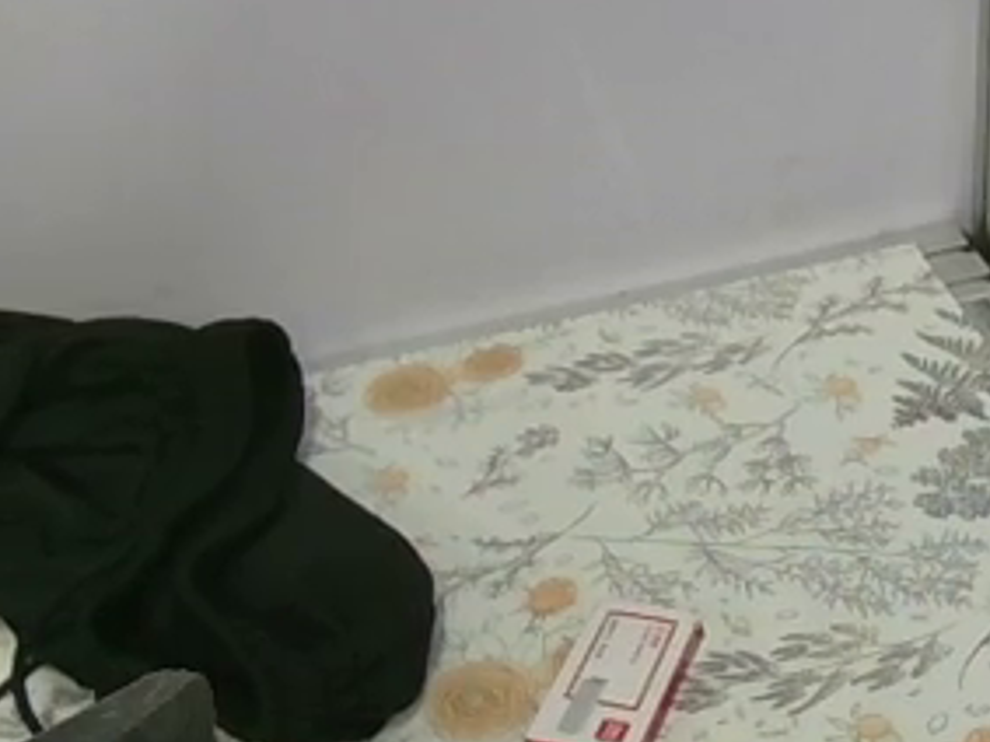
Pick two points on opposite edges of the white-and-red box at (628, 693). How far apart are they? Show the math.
Real span: about 4.1 cm
Endpoints: (566, 665), (671, 713)
Apparent span = sqrt((671 - 566)^2 + (713 - 665)^2) = 115 px
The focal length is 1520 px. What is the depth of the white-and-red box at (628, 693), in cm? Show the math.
Depth = focal length * real span / apparent span = 1520 * 4.1 / 115 = 54.2 cm
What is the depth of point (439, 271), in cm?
72.1
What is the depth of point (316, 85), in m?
0.652
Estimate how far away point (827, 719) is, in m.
0.508
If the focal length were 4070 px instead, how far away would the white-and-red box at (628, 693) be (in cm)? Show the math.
Depth = focal length * real span / apparent span = 4070 * 4.1 / 115 = 145.1 cm
